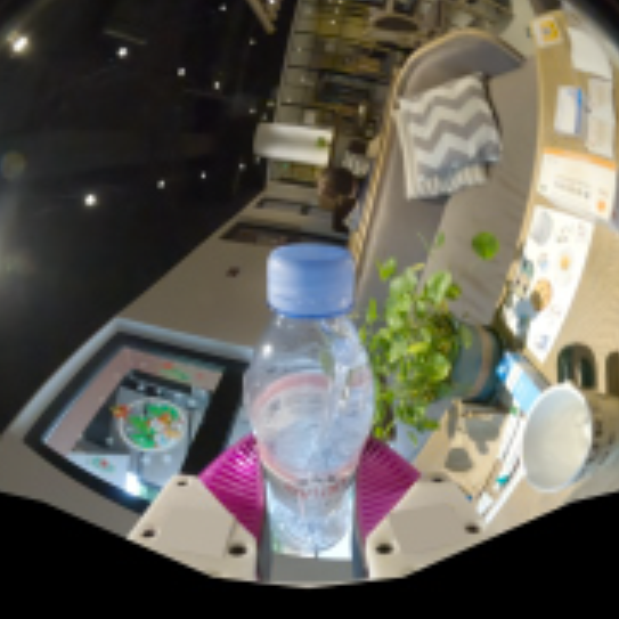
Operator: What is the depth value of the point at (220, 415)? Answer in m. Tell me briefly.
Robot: Somewhere near 1.47 metres.
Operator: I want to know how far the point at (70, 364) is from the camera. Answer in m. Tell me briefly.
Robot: Roughly 1.33 metres from the viewpoint.
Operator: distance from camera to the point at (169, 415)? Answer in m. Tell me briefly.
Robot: About 1.37 metres.
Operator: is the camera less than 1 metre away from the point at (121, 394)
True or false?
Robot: False
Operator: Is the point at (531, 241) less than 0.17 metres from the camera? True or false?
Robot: False
